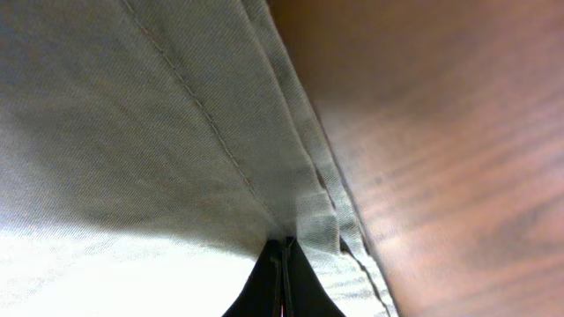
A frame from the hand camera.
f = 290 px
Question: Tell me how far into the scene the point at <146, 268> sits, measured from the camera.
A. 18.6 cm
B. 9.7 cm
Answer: B.

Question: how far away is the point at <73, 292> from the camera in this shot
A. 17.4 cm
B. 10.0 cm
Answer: B.

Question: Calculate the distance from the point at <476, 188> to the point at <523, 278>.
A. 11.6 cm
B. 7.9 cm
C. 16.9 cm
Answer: B.

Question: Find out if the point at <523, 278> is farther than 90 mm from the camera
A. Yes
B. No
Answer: A.

